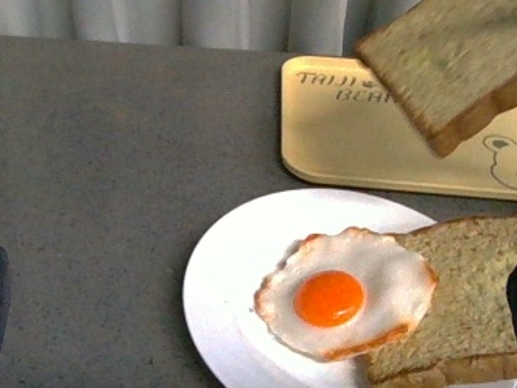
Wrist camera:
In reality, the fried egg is 9.0 centimetres wide.
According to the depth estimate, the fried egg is 37.5 centimetres from the camera.
